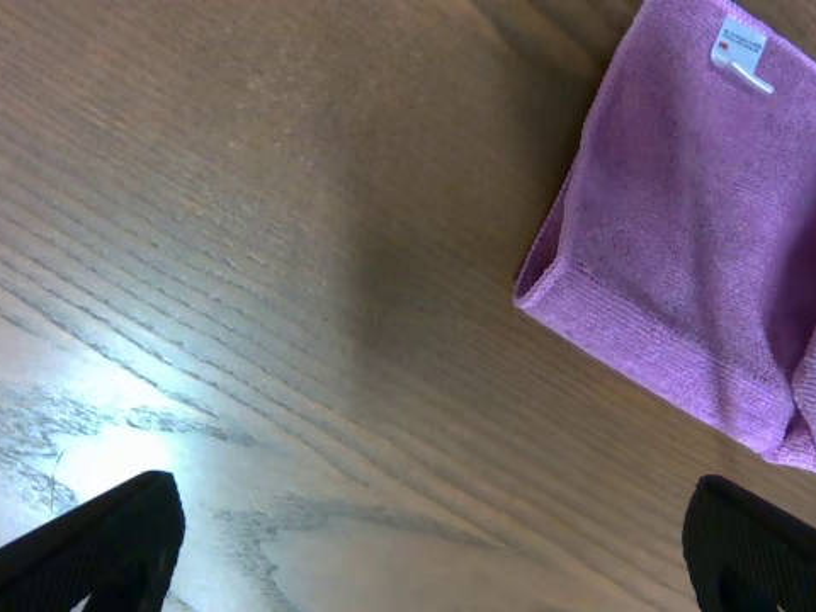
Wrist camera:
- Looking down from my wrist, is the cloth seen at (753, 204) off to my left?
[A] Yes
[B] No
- [B]
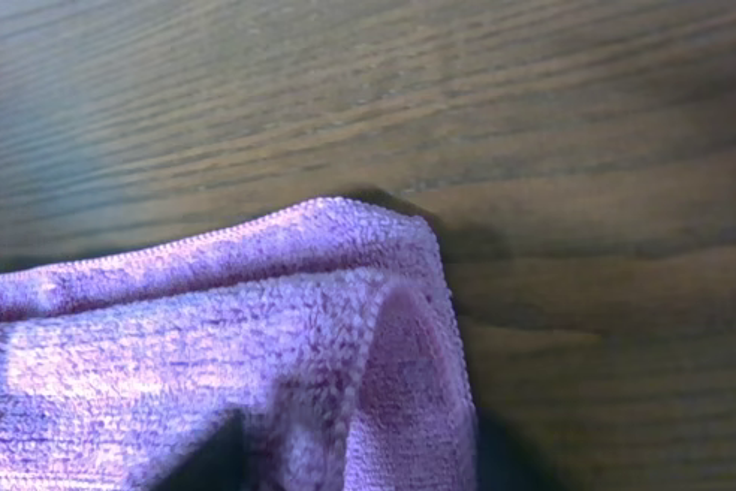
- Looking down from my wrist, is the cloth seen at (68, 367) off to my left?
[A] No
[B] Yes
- [B]
